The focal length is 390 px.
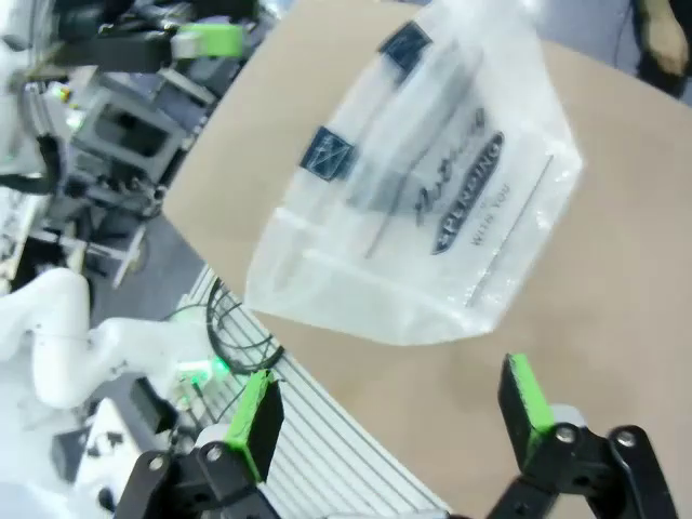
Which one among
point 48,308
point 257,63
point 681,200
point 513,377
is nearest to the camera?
point 513,377

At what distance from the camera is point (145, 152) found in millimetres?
2165

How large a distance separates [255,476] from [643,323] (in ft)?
1.50

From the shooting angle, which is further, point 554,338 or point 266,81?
point 266,81

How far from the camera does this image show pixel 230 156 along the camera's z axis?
2.249 feet

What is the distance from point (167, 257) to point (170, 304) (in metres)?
0.29

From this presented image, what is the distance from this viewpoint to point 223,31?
8.09 inches

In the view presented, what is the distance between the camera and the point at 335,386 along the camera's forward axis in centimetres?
51.9

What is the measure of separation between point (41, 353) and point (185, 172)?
17.82 inches

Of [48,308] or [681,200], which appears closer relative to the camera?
[681,200]

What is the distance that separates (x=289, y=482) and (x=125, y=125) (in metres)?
2.18

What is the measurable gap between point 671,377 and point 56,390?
899 mm

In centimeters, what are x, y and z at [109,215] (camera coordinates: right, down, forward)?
(-175.2, -38.1, 251.5)

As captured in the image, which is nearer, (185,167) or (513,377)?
(513,377)

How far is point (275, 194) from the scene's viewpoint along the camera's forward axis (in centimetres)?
62.0

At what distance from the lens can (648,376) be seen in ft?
1.14

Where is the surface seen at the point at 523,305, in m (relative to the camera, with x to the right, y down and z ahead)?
(0.211, 0.045, 0.433)

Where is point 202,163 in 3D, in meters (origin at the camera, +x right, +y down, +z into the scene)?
(-0.283, -0.204, 0.718)

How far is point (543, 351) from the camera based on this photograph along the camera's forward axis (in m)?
0.41

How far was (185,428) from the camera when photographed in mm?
822

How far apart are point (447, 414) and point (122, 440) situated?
87.1 centimetres

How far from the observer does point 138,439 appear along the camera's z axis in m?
0.87

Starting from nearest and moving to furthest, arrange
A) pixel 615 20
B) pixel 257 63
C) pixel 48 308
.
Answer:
pixel 48 308, pixel 257 63, pixel 615 20
